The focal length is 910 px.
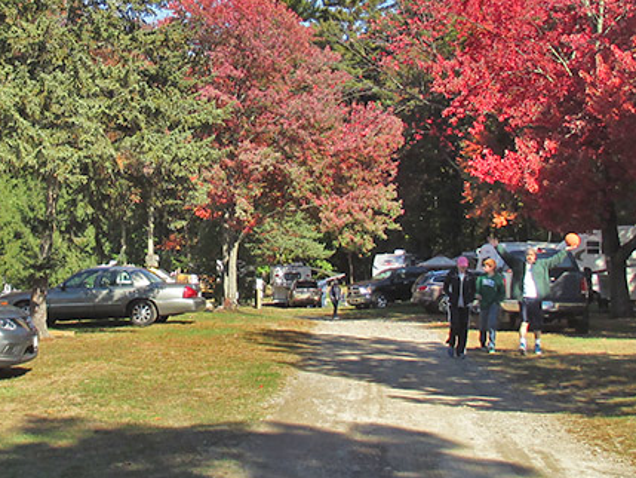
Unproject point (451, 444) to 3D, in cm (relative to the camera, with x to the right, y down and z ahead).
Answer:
(109, 173, 799)

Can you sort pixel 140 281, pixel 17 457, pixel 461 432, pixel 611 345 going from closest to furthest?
pixel 17 457, pixel 461 432, pixel 611 345, pixel 140 281

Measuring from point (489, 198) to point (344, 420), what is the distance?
19912 mm

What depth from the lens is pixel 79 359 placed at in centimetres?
1351

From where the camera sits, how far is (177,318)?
78.5 feet

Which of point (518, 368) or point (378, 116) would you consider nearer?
point (518, 368)

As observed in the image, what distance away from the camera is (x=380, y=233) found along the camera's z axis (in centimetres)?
3192

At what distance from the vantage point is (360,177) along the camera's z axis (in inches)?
1217

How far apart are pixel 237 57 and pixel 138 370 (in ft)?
58.0

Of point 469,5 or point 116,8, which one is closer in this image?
point 116,8

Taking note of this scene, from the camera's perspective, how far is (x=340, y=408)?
9.63 meters

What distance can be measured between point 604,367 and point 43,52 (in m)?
10.4

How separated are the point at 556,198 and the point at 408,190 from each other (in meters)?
19.6

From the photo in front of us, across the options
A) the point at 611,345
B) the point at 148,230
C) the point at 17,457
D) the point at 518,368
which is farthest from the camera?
the point at 148,230

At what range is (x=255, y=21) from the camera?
92.6ft

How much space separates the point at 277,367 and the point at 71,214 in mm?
10586

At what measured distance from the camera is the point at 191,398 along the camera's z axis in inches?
394

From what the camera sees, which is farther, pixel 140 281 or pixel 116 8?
pixel 140 281

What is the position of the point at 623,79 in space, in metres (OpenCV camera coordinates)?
(6.03, -3.22, 19.63)

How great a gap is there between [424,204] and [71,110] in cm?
3032

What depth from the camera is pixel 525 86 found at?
21829 mm

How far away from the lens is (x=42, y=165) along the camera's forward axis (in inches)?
603

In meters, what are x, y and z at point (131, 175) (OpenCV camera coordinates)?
(-3.77, -1.27, 18.04)
